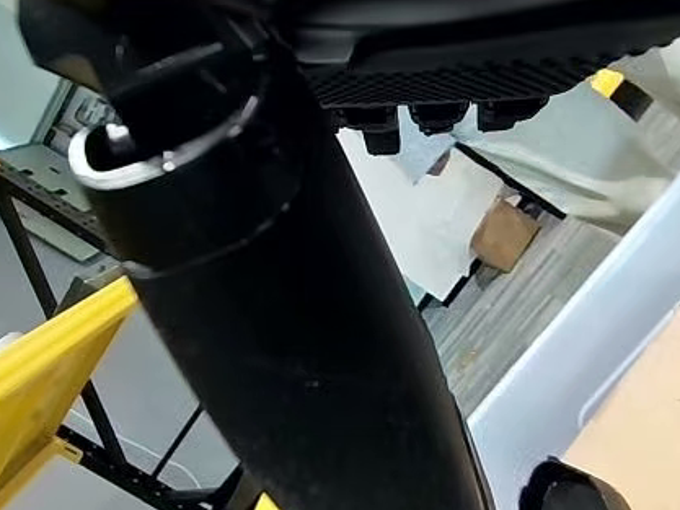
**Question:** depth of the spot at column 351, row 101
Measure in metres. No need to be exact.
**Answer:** 0.08

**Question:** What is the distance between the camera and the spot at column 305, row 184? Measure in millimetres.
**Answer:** 62

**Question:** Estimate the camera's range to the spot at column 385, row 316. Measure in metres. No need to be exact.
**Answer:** 0.07

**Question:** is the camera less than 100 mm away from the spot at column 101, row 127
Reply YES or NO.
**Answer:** YES

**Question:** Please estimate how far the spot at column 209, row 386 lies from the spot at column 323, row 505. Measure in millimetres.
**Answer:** 29

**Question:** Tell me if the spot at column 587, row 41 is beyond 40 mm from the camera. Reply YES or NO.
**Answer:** YES

